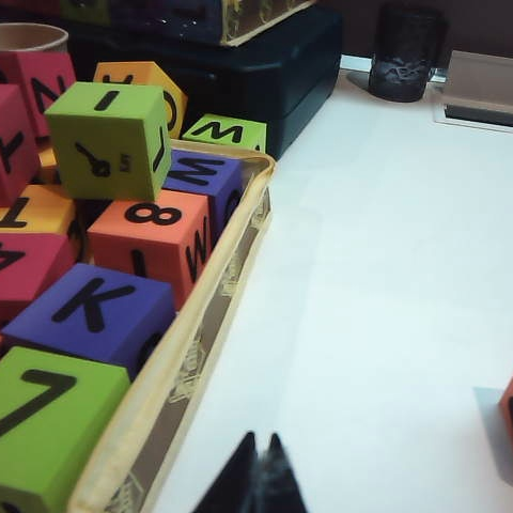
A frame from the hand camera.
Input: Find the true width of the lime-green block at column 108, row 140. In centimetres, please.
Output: Looks like 6.6 centimetres.
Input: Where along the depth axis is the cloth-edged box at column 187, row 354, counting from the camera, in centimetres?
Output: I'd estimate 21.2 centimetres.
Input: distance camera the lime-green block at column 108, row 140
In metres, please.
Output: 0.257 metres from the camera.
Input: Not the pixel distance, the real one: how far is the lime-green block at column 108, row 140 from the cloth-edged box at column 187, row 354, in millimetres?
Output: Roughly 125 millimetres.
